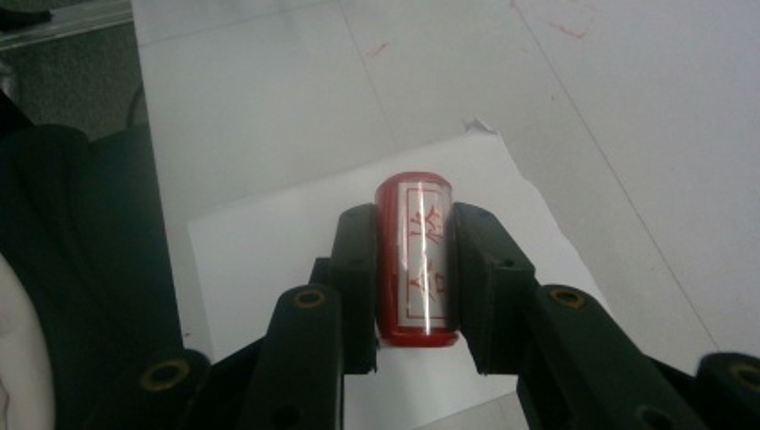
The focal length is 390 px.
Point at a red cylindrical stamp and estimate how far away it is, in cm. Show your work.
Location: (413, 197)
Edge pixels: (415, 172), (417, 344)
Size in pixels = sqrt((417 - 415)**2 + (344 - 172)**2) = 172 px
True size ~ 4.1 cm
Distance from the camera = focal length * true size / size in pixels = 390 * 4.1 / 172 = 9.3 cm
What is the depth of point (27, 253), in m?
0.235
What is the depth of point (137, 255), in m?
0.243
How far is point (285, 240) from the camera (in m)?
0.164
